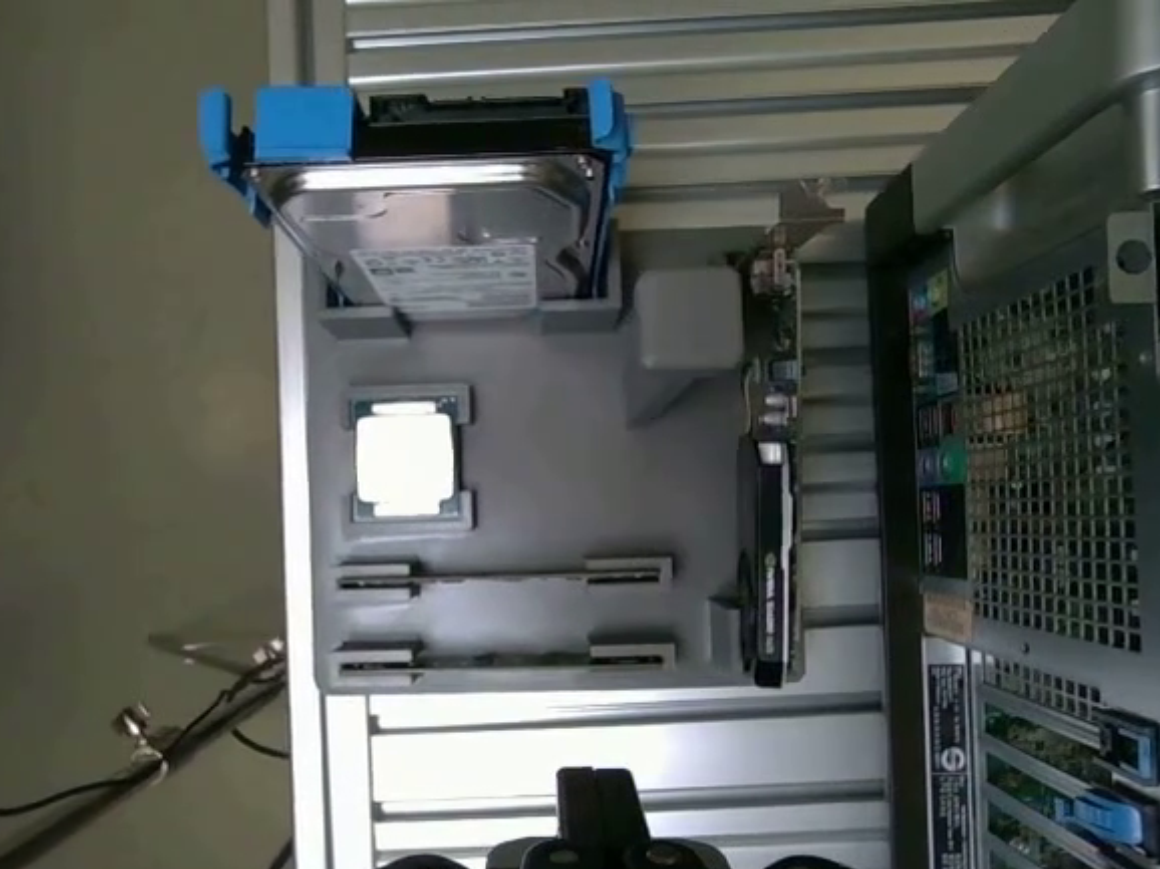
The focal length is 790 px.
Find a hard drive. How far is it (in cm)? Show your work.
Position in the image: (424, 205)
Edges: (250, 202), (615, 197)
Apparent size = sqrt((615 - 250)**2 + (202 - 197)**2) = 365 px
Real size ~ 10.8 cm
Distance = focal length * real size / apparent size = 790 * 10.8 / 365 = 23.4 cm
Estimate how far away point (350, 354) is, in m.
0.36
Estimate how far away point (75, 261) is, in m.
1.26
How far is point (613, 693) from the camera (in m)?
0.36
